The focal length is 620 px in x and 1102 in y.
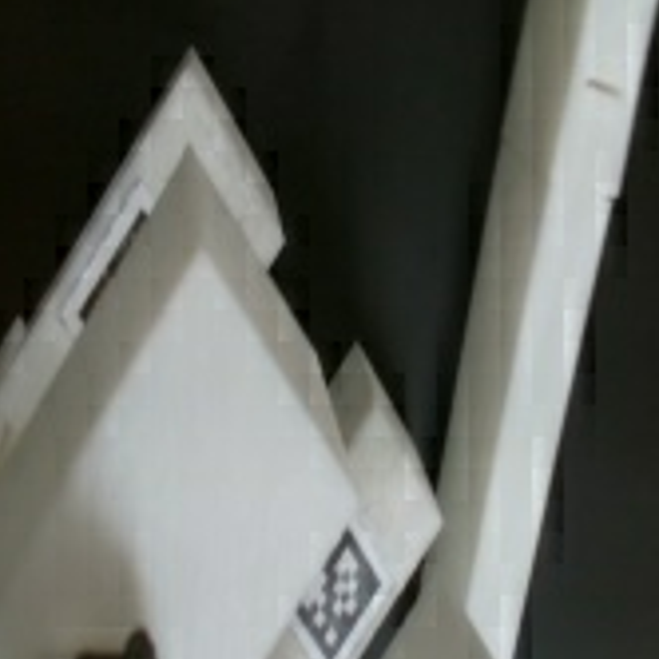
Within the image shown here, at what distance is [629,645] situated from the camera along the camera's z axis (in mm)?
251

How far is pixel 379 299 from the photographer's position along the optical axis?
0.631 feet

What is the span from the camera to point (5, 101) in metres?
0.159

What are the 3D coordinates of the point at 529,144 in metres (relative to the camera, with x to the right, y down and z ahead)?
(0.056, -0.029, 0.172)

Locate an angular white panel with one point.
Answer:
[208, 486]

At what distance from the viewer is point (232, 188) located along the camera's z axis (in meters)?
0.154

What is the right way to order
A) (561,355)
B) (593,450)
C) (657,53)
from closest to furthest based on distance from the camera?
(561,355) → (657,53) → (593,450)

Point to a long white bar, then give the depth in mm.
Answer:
[545, 287], 170 mm

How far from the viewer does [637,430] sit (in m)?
0.228

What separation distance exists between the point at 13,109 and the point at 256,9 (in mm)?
60

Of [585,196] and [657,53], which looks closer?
[585,196]

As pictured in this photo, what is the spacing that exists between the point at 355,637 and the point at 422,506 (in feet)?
0.099

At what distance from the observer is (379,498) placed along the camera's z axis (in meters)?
0.175

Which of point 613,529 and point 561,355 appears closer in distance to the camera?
point 561,355

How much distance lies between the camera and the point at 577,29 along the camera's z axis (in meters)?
0.158

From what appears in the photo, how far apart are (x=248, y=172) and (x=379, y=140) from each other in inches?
1.66

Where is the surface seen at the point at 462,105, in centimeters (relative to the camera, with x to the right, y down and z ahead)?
(3.9, -3.7, 18.5)

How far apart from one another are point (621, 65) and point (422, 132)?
5.5 centimetres

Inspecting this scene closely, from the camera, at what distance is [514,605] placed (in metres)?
0.190
